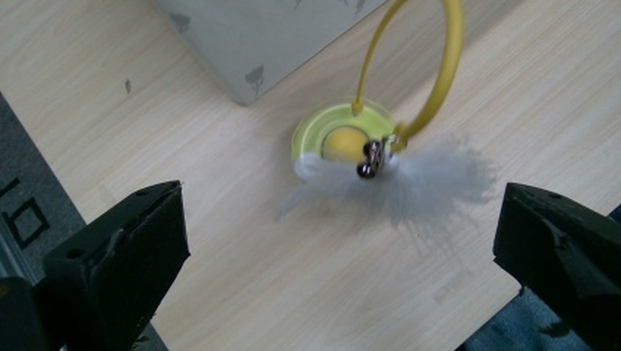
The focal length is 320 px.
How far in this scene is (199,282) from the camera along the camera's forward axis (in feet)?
0.935

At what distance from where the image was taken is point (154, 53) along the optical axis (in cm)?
32.9

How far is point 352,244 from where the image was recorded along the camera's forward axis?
0.912 ft

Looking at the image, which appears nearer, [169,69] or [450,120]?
[450,120]

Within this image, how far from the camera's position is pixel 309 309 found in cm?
27.3

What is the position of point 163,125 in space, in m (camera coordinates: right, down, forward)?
(-0.146, -0.051, 0.315)

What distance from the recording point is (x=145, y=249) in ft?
0.235

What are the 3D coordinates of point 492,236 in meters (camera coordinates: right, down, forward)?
(0.154, 0.051, 0.268)

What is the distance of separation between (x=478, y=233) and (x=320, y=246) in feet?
0.445

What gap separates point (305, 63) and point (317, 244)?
0.173 metres

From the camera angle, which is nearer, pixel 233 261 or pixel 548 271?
pixel 548 271

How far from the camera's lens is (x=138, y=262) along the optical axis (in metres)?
0.069

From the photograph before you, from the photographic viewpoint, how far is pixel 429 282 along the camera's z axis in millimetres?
267

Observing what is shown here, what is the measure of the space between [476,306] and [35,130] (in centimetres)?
45.6

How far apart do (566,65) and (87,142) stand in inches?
18.24

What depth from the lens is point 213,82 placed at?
0.317 m

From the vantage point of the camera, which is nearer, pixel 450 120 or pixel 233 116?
pixel 450 120

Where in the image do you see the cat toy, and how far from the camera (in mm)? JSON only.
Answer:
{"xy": [352, 139], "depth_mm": 253}
